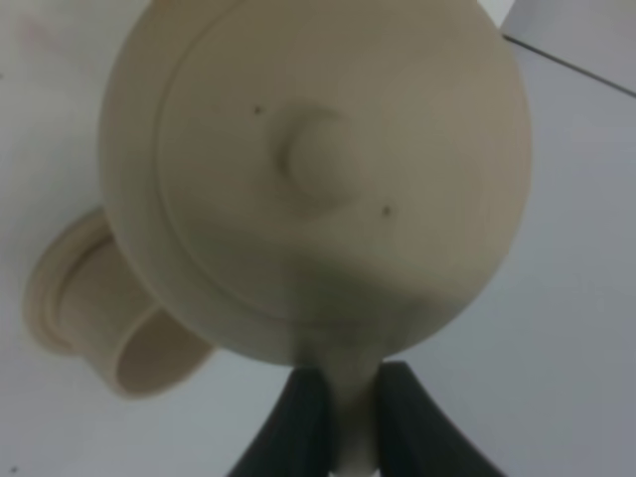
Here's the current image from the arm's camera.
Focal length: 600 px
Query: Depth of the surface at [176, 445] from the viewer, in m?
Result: about 0.375 m
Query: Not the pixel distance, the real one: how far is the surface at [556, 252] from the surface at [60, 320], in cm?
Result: about 32.8 cm
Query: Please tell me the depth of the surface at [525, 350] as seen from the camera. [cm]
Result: about 43.9 cm
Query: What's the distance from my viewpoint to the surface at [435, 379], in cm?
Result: about 46.6 cm
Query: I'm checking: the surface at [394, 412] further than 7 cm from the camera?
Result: yes
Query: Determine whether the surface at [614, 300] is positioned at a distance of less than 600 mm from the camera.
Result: yes
